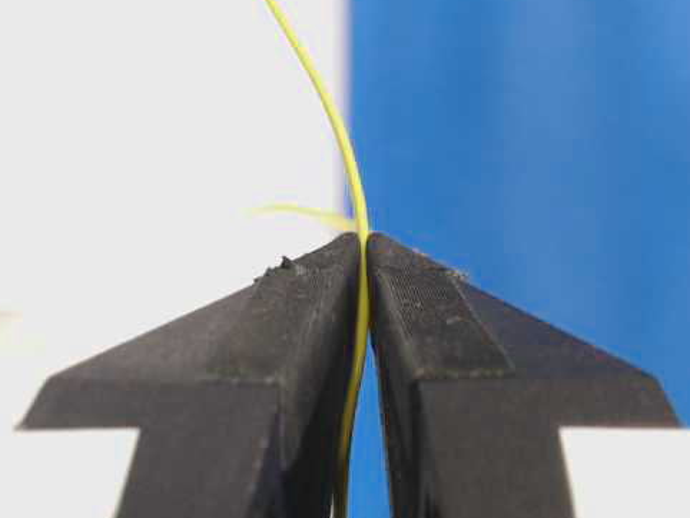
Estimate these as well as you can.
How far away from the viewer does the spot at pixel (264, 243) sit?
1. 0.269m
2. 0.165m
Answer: 1.
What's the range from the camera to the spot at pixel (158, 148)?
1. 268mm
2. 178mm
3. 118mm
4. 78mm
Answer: 1.
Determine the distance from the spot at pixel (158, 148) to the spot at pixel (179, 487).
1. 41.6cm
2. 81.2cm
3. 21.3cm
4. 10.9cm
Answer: 3.
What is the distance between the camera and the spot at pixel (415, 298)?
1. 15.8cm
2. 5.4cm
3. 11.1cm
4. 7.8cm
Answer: 3.
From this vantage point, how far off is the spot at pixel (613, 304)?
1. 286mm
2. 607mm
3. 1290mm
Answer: 1.
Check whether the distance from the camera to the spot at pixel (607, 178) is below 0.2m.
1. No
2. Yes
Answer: 1.
